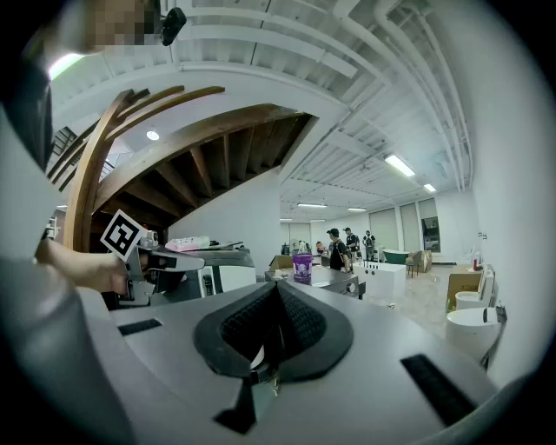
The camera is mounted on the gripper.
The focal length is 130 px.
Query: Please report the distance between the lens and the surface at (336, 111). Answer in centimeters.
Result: 103.5 centimeters
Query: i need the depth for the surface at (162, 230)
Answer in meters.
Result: 1.535 meters
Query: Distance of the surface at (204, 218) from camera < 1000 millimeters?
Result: No
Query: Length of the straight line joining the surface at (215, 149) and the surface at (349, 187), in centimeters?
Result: 369.0 centimeters
